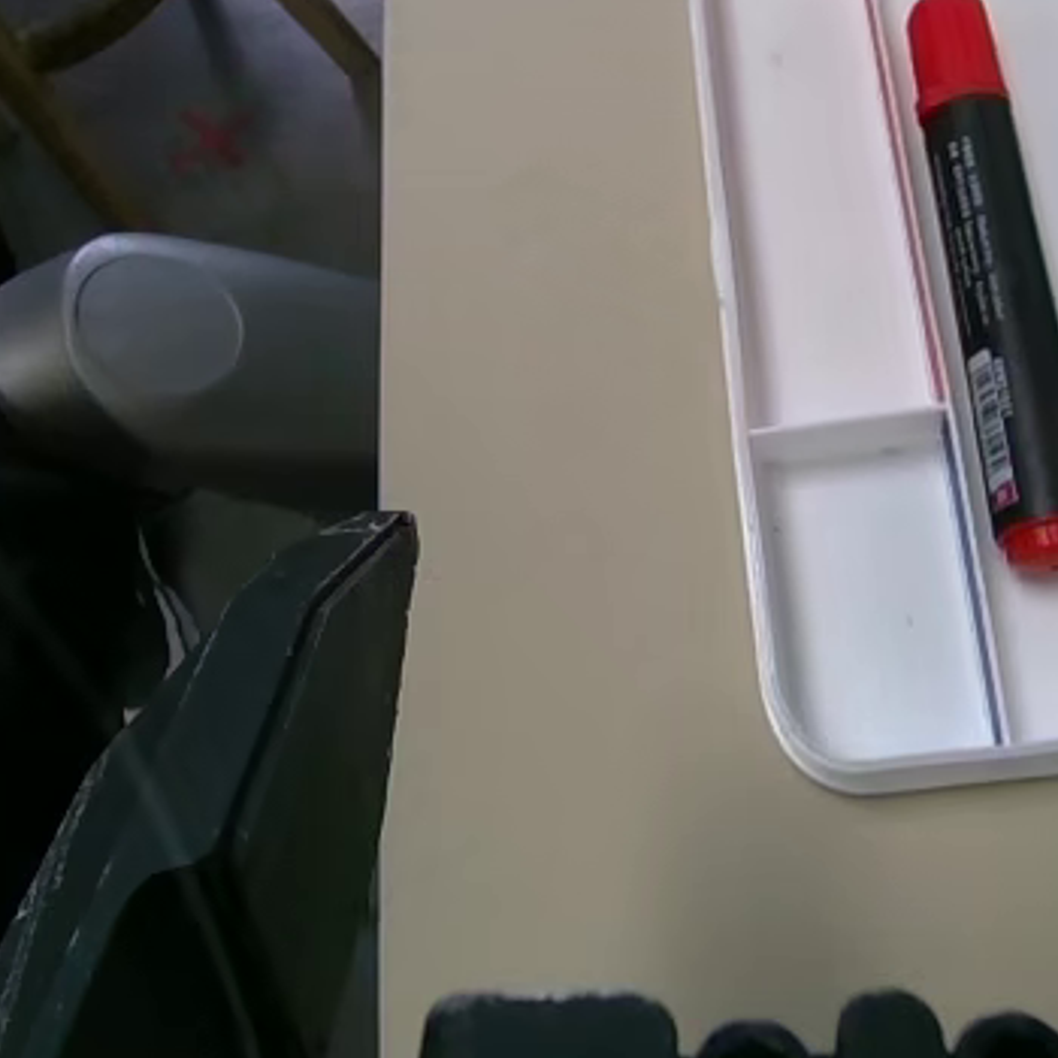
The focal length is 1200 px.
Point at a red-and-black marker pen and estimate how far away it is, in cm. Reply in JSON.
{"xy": [1041, 494], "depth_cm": 20.0}
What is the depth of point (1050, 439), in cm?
20.3
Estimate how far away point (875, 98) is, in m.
0.251
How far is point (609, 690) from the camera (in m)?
0.216
